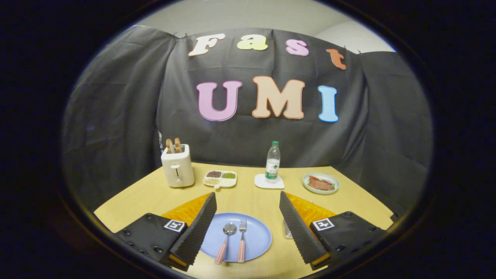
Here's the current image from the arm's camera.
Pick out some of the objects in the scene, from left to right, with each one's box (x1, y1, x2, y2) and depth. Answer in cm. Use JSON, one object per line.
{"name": "white toaster", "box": [161, 144, 195, 188], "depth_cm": 44.4}
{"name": "colorful foam letter", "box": [196, 81, 242, 121], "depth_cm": 76.3}
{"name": "white divided tray", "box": [203, 170, 237, 189], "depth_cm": 54.1}
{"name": "colorful foam letter", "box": [252, 76, 305, 119], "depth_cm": 77.1}
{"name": "white coaster", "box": [254, 174, 284, 189], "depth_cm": 60.1}
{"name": "clear plastic bottle", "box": [265, 141, 281, 184], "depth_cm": 56.0}
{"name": "red meat slice", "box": [308, 180, 334, 191], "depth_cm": 51.0}
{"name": "colorful foam letter", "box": [318, 86, 338, 122], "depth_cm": 79.4}

